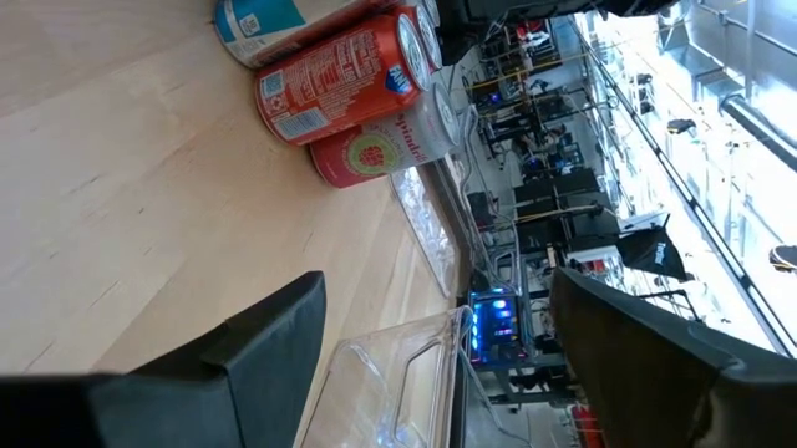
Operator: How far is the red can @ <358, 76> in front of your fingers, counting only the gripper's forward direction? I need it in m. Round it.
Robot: 0.18 m.
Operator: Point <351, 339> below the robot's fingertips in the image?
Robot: Yes.
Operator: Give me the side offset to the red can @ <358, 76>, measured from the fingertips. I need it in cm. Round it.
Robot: Left: 4 cm.
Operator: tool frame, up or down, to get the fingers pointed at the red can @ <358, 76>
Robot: Up.
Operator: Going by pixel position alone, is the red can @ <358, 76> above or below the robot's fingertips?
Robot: Above.
